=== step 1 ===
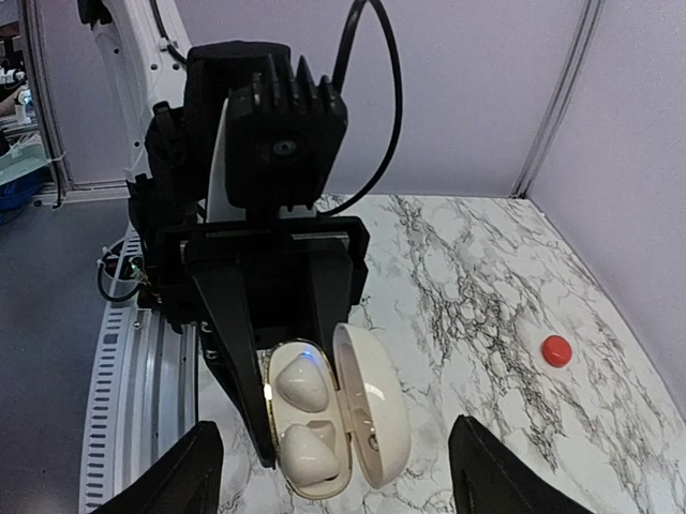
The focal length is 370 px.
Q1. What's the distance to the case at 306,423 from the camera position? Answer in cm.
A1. 10.5 centimetres

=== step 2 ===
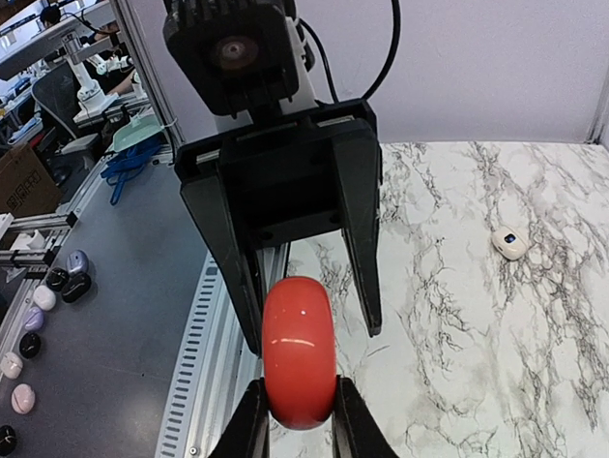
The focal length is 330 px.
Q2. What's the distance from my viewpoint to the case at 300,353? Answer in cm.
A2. 8.1 centimetres

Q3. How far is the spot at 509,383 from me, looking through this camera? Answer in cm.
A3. 30.1 centimetres

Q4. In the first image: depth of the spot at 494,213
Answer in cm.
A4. 71.1 centimetres

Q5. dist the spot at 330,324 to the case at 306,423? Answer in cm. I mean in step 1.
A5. 4.3 centimetres

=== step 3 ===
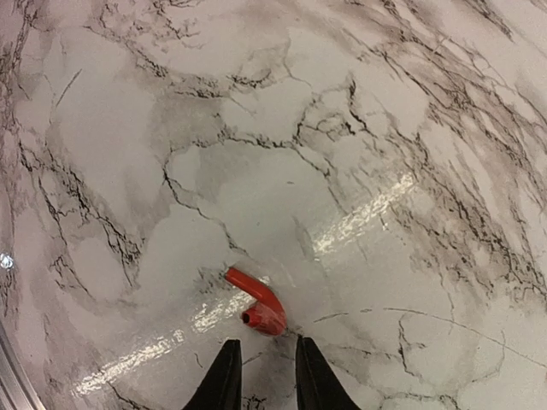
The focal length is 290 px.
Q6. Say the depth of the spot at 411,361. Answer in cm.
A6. 10.6 centimetres

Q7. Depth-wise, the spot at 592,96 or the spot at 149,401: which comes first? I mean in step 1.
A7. The spot at 149,401

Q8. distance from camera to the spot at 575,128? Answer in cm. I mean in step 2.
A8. 60.0 centimetres

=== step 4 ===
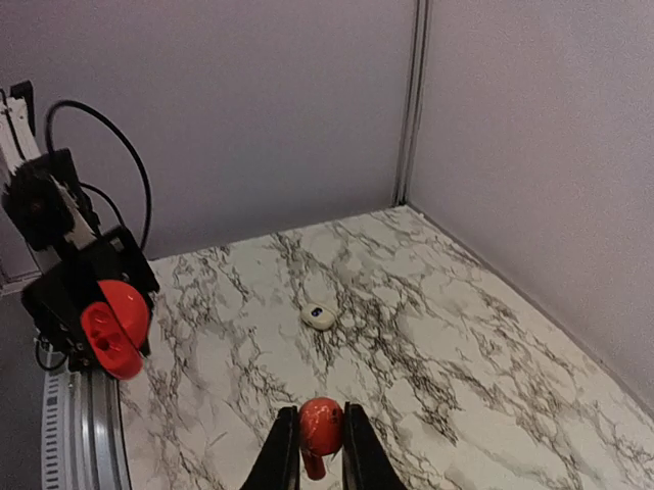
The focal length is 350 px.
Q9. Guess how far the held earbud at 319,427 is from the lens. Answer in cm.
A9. 8.3 centimetres

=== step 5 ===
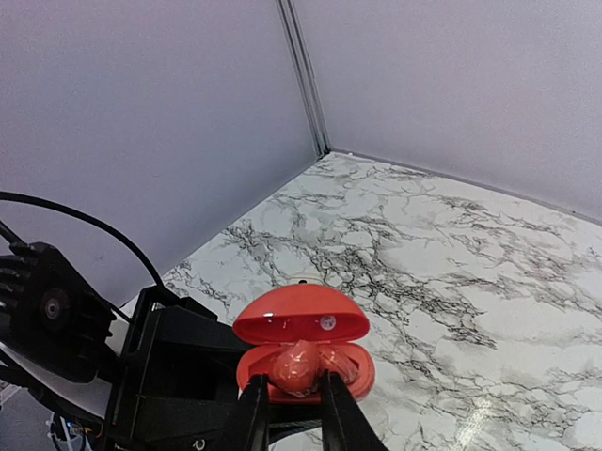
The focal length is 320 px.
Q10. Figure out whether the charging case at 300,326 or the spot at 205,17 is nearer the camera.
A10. The charging case at 300,326

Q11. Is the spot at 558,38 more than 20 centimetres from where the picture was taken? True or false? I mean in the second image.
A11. True

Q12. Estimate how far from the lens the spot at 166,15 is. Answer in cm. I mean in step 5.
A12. 51.3 centimetres

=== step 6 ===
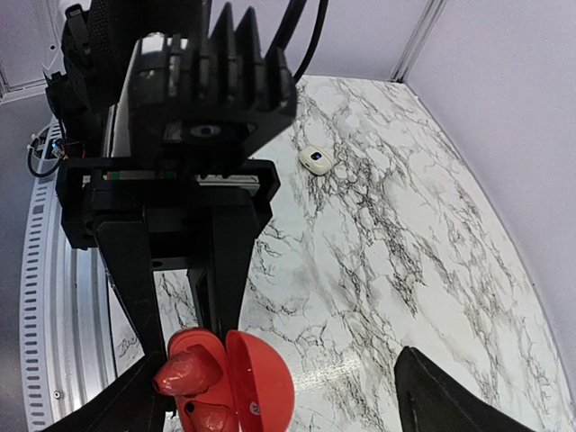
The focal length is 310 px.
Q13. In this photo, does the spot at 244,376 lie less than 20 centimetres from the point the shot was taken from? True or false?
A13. True

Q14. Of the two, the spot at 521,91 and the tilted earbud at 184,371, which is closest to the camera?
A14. The tilted earbud at 184,371

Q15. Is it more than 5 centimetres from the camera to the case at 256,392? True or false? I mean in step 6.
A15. True

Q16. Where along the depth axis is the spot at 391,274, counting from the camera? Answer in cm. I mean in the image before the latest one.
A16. 46.6 centimetres

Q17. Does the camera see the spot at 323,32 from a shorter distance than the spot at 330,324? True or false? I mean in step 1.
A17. False

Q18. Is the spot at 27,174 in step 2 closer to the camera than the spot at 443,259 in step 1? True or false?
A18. False

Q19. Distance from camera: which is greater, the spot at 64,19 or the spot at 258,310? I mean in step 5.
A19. The spot at 64,19

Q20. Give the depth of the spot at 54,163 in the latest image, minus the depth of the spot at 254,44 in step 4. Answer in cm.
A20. -20.0 centimetres

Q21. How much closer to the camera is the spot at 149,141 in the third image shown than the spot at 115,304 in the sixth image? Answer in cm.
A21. 18.4 centimetres

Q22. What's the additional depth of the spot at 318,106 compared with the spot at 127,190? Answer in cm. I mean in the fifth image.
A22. 24.9 centimetres

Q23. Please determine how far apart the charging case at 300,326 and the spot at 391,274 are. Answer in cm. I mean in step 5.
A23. 38.8 centimetres

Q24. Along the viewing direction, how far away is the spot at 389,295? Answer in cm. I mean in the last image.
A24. 40.0 centimetres

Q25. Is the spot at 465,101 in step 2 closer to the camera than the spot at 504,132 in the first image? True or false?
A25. True

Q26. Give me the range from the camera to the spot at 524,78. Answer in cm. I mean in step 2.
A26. 54.4 centimetres

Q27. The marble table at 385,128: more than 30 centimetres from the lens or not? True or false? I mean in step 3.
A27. False

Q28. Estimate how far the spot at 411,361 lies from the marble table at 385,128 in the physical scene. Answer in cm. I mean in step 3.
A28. 10.6 centimetres

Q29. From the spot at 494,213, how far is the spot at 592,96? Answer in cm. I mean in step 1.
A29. 34.6 centimetres

